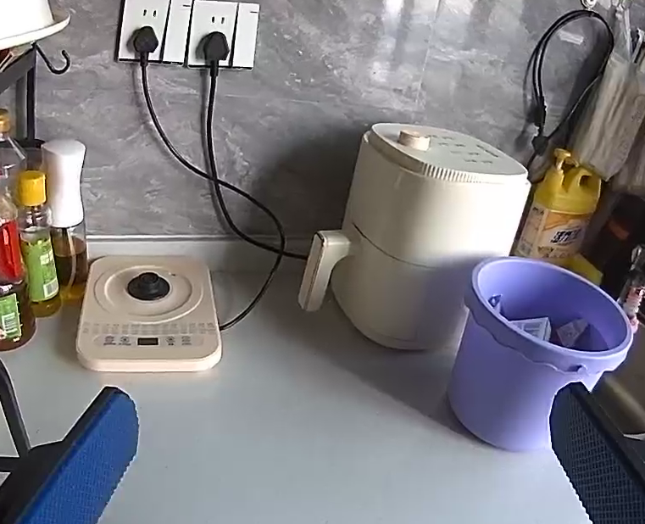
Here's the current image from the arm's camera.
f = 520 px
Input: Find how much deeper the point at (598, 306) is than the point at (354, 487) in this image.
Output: 8.4 cm
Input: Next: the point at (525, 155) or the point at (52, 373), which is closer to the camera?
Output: The point at (52, 373)
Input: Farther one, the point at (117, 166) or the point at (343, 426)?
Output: The point at (117, 166)
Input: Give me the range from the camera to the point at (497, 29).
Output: 72.9 cm
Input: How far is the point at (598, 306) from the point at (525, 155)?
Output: 40.0 cm
